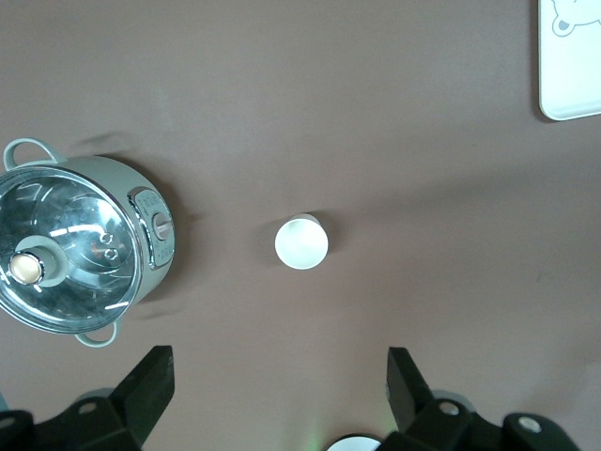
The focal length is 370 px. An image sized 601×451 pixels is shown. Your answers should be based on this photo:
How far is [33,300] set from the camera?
1.745 feet

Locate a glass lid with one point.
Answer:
[75,248]

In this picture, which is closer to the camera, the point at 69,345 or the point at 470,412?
the point at 470,412

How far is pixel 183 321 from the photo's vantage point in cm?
66.4

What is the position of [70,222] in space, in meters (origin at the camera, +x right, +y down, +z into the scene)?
(-0.351, -0.011, 0.546)

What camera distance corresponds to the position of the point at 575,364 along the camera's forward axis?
653mm

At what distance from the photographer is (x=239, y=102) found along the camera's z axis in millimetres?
563

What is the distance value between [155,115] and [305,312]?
41.3 cm

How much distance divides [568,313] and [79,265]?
819 millimetres

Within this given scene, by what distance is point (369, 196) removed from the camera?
1.944 ft

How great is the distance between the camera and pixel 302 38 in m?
0.536

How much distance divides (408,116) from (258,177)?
25.4cm

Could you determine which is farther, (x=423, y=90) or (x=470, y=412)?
(x=423, y=90)

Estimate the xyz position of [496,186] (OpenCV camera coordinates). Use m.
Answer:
(0.309, -0.069, 0.579)

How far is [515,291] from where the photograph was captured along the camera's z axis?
62.3 cm

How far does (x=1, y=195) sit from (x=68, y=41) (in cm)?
25.6

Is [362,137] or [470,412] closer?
[470,412]

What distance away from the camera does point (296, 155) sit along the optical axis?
58.1cm
